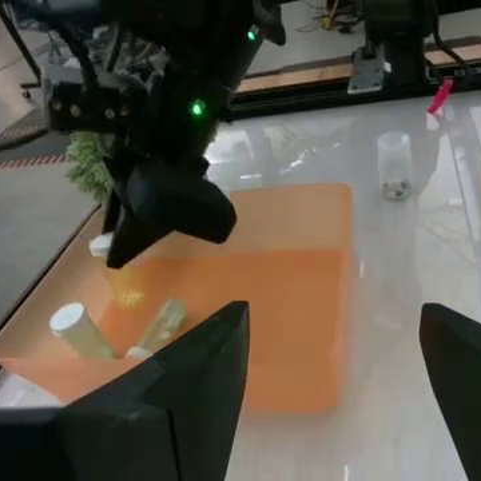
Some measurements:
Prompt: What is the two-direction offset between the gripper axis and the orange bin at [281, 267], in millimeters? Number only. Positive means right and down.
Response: -26, 102

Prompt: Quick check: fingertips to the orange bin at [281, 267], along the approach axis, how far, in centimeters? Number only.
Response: 27.4

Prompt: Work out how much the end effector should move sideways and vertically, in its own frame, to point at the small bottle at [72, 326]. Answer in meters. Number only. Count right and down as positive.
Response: -0.177, 0.110

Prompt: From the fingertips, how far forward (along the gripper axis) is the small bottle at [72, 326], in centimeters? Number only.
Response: 18.1

